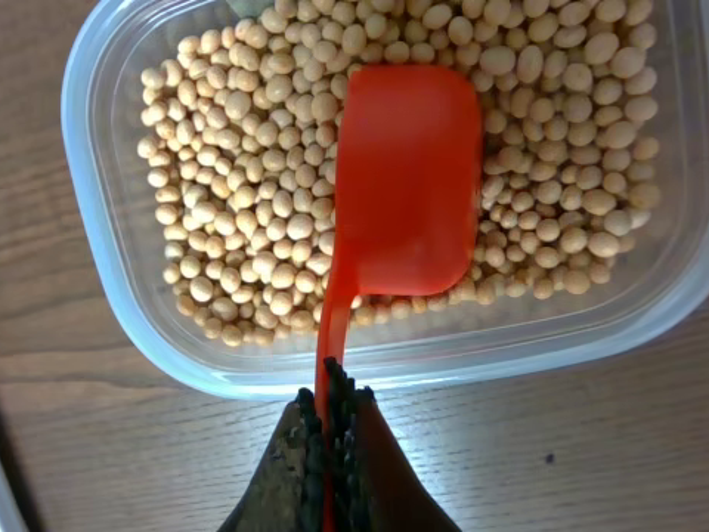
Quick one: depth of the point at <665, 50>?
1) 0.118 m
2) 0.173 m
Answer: 1
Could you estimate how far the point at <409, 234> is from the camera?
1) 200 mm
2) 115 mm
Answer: 2
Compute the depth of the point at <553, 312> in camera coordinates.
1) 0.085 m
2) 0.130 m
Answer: 2
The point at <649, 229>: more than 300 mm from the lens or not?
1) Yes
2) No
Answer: 2
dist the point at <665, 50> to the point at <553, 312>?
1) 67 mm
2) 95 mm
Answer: 1
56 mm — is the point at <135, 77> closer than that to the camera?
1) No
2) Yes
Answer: 1
